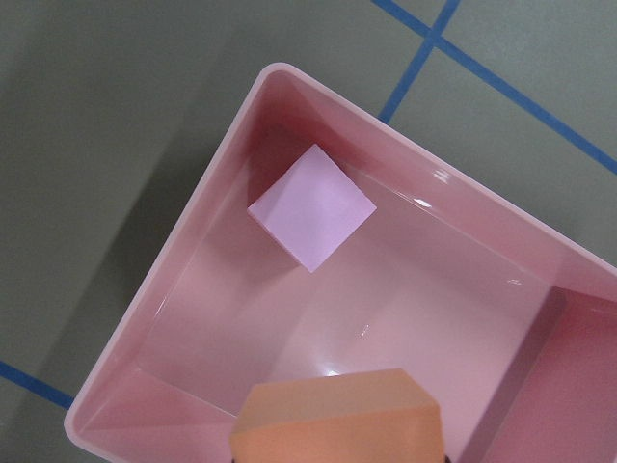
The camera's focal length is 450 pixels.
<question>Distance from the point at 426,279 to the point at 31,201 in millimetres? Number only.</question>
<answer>315</answer>
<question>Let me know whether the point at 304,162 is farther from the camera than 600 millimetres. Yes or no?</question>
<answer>No</answer>
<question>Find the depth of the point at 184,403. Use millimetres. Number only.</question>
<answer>338</answer>
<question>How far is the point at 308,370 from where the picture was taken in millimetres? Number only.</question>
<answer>365</answer>
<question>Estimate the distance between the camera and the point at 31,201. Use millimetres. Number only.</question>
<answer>333</answer>
